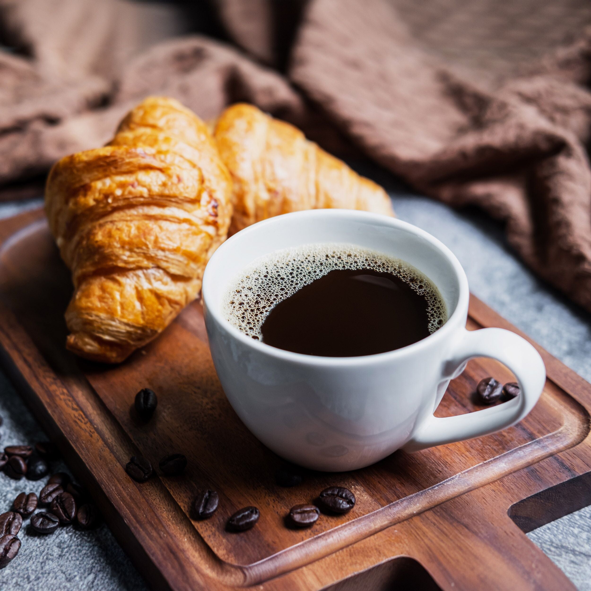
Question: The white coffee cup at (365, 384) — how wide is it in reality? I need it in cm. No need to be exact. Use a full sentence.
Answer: Edge to edge, the white coffee cup at (365, 384) spans 8 cm.

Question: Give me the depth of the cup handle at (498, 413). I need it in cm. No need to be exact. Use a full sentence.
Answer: The depth of the cup handle at (498, 413) is 29 cm.

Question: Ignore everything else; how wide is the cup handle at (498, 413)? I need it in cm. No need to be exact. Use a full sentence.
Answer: The cup handle at (498, 413) is approximately 3 cm in width.

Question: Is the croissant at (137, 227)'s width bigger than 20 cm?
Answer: Nope.

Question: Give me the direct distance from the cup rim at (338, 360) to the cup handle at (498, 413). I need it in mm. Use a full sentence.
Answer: Measured point to point, the cup rim at (338, 360) and the cup handle at (498, 413) are 57 mm apart.

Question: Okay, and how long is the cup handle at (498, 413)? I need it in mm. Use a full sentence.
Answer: At its longest, the cup handle at (498, 413) measures roughly 49 mm.

